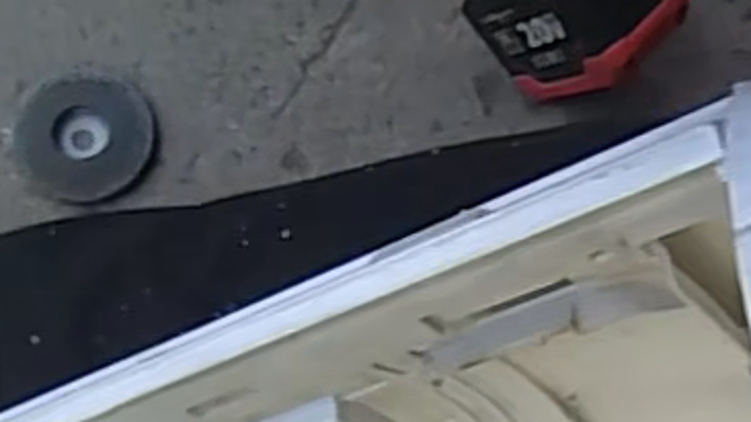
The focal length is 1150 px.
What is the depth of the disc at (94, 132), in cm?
79.4
